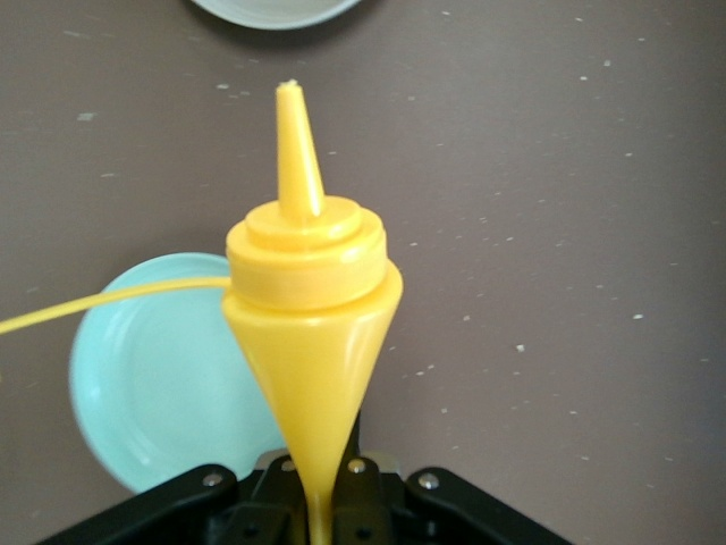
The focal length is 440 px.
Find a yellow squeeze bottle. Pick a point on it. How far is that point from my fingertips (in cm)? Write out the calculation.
Where the fingertips would meet: pixel (337, 434), depth ≈ 16.4 cm
Yellow squeeze bottle: pixel (311, 298), depth ≈ 9.9 cm
Ahead = object depth - fingertip depth = 9.9 - 16.4 = -6.5 cm
Right of the fingertips ≈ -0.2 cm
Down from the fingertips ≈ -5.4 cm
Distance = √(ahead² + right² + down²) = √((-6.5)² + (-0.2)² + (-5.4)²) = 8.5 cm
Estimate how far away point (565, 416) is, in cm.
33.0
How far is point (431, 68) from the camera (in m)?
0.327
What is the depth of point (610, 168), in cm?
31.8
